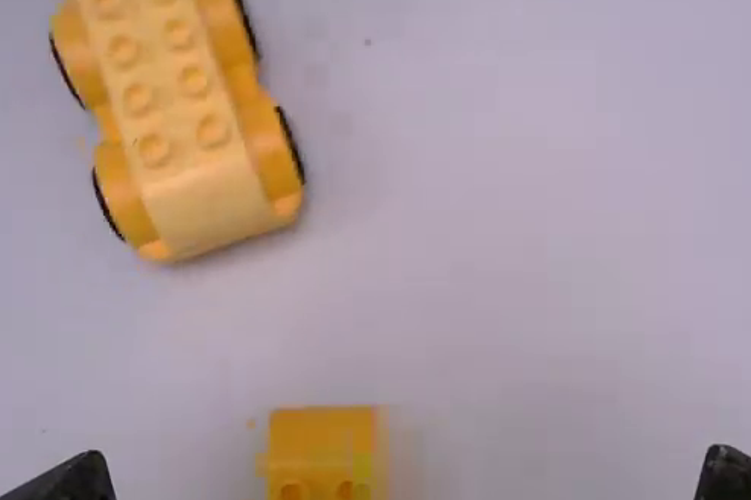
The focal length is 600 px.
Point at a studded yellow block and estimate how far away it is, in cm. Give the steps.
Pixel: (196, 167)
Edge pixels: (100, 128), (256, 76)
Size in pixels = √((256 − 100)² + (128 − 76)²) = 164 px
Physical size ≈ 4.9 cm
Depth = focal length × physical size / size in pixels = 600 × 4.9 / 164 = 17.9 cm
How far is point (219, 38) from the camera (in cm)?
18.3
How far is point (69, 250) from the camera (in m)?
0.195
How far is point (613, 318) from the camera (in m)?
0.208
